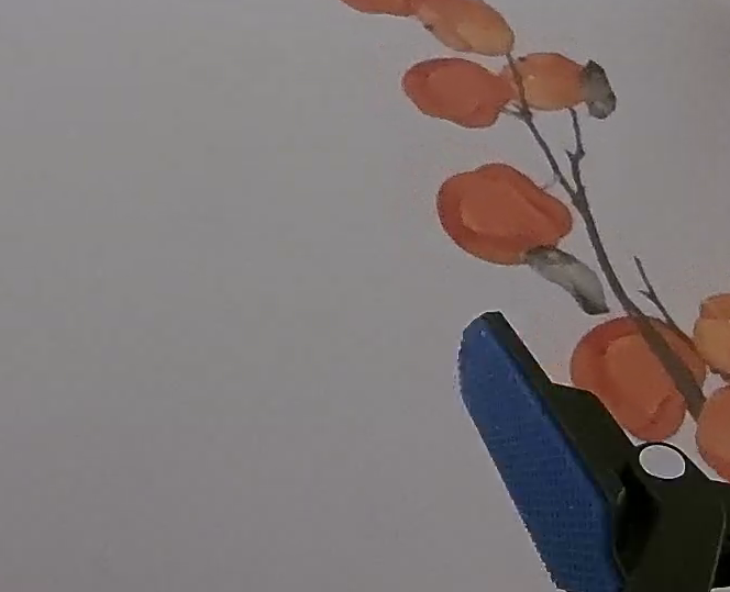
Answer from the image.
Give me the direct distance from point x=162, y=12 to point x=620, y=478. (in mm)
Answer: 354mm.
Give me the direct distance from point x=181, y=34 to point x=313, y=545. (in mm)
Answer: 270mm.
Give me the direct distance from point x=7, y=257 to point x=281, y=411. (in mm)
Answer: 138mm.
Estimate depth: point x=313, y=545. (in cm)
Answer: 23.3cm.
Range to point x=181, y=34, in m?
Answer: 0.340m.
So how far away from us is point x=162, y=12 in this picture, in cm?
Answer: 34.7cm.
